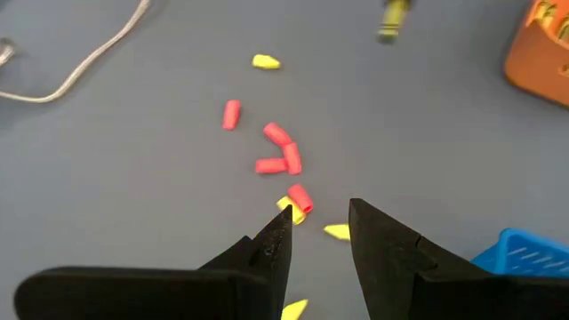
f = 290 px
Query: How much distance separates the camera from pixel (507,78) (cm)? Tell me briefly.
Result: It's 27.4 cm away.
Query: How far is pixel (227,200) located from pixel (396,97) (cm)? Tell me briefly.
Result: Around 18.1 cm, point to point.
Query: If you measured from the camera, would pixel (25,253) or pixel (412,303) be closer? Tell me briefly.
Result: Pixel (412,303) is nearer the lens.
Query: In three-dimensional space, how far apart are pixel (25,253) and pixel (507,78) (cm)? Tell me briefly.
Result: Just about 45.3 cm.
Query: i need the depth for pixel (363,126)
Give it in cm. Tell me briefly.
Result: Around 26.1 cm.
Query: Check whether the distance from the camera to pixel (227,200) is below 10 cm. (yes/no)
Result: no
Query: Distance of pixel (363,126) relative to pixel (164,22) (cm)? Tell me briefly.
Result: I'd say 24.5 cm.
Query: Farther one, pixel (164,22) or pixel (396,97)? Tell me briefly.
Result: Pixel (164,22), by depth.
